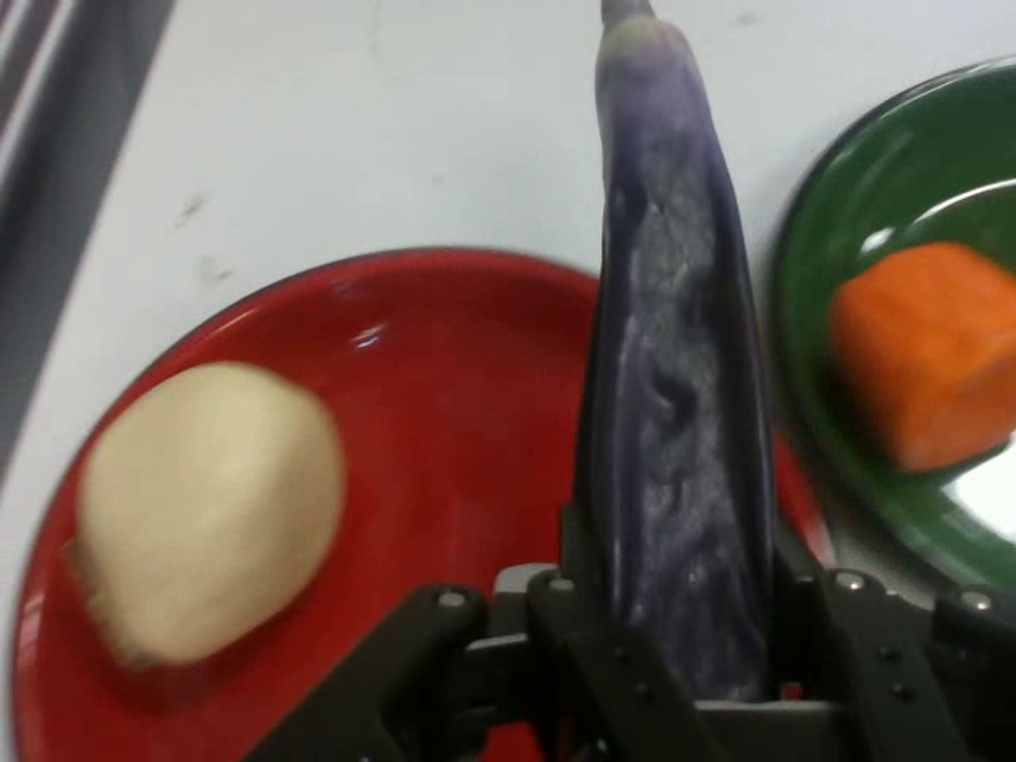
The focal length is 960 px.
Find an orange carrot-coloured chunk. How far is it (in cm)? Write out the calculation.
Position in the image: (923, 324)
Edges: (923, 246), (923, 469)
Size in the image = 469 - 246 = 223 px
Real size ≈ 6.7 cm
Distance = focal length × real size / size in the image = 960 × 6.7 / 223 = 28.8 cm
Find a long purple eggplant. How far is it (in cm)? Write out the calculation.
Position in the image: (675, 459)
Edges: (593, 346), (758, 352)
Size in the image = √((758 - 593)² + (352 - 346)²) = 165 px
Real size ≈ 2.9 cm
Distance = focal length × real size / size in the image = 960 × 2.9 / 165 = 16.9 cm
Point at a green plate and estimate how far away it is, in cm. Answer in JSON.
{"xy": [923, 173], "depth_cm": 35.0}
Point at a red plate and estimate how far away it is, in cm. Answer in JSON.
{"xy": [442, 356], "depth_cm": 34.5}
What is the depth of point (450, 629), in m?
0.13
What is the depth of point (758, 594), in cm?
15.1
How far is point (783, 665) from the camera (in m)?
0.15
